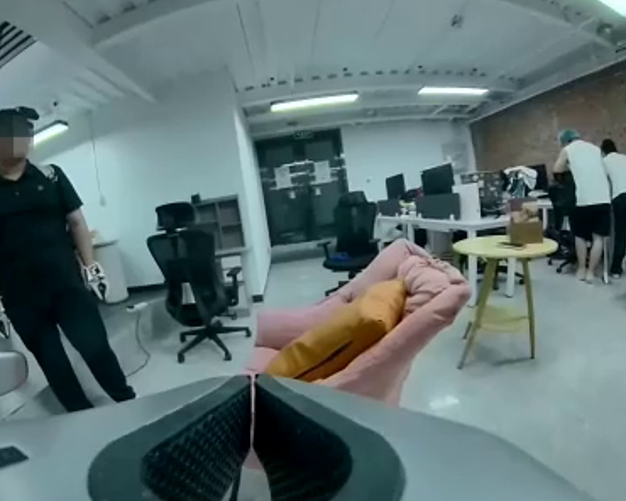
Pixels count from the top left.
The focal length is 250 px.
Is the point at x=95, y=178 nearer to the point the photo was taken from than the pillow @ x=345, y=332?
No.

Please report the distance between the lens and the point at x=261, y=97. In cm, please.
Roughly 327.3 cm from the viewpoint.

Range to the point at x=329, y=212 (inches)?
The camera is 205.6 in from the point at x=329, y=212.

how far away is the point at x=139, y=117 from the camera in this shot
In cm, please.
Approximately 244.6 cm.

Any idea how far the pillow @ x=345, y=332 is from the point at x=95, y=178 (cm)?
They're about 356.7 cm apart.

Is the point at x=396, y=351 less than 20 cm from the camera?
No.

